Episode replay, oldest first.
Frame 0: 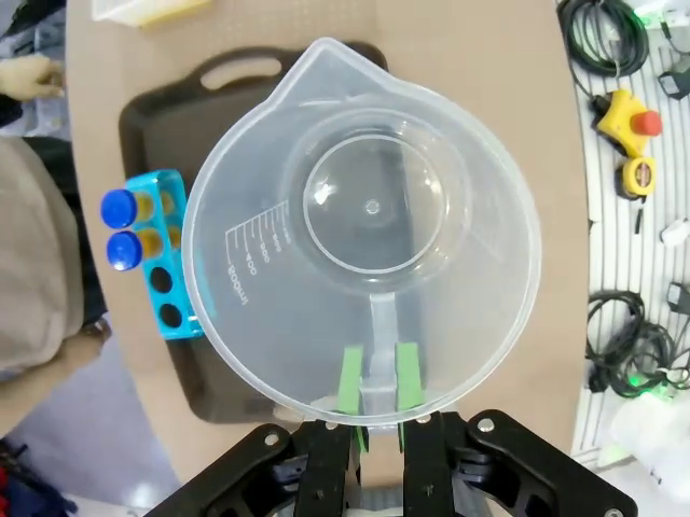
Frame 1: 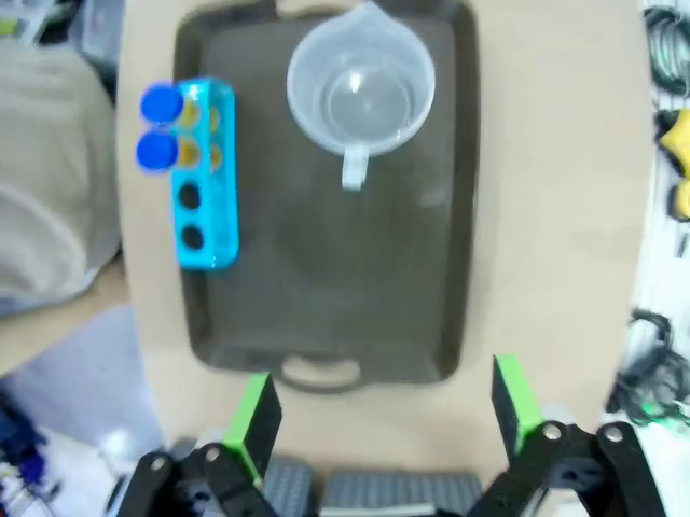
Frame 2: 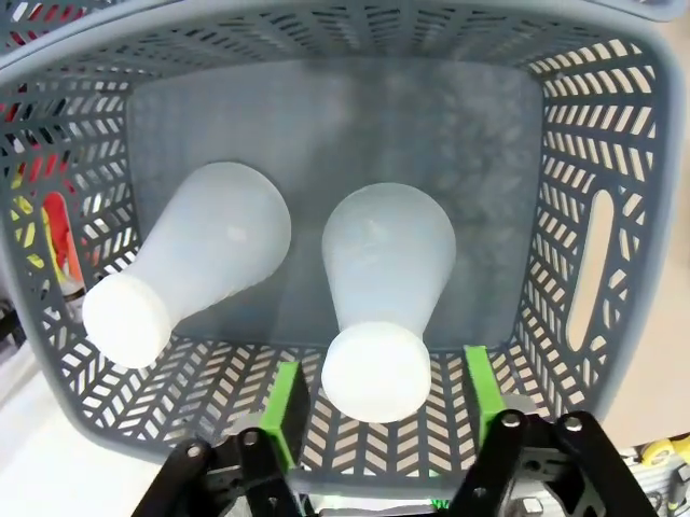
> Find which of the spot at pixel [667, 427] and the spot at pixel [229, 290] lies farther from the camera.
The spot at pixel [667, 427]
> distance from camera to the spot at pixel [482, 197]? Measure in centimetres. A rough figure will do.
Roughly 23cm
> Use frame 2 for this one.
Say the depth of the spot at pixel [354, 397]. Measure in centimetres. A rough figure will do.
Roughly 13cm
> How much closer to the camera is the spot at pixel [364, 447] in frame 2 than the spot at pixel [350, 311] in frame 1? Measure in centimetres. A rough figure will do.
20cm
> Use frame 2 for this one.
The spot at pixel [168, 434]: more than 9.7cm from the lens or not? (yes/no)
Yes
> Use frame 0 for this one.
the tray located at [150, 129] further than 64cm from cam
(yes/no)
No
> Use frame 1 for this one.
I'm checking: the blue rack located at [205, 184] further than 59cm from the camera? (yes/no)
No
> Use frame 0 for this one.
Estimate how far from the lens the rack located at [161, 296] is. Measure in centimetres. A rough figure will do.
Roughly 36cm
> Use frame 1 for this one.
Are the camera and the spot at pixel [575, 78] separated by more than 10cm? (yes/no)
Yes
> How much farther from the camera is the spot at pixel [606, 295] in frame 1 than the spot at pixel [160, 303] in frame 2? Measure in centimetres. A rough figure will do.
23cm
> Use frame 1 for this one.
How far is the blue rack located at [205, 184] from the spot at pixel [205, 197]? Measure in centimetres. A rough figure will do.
Roughly 1cm
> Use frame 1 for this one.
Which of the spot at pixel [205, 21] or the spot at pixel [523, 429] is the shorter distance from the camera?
The spot at pixel [523, 429]
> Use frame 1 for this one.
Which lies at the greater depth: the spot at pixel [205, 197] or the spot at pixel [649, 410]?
The spot at pixel [649, 410]
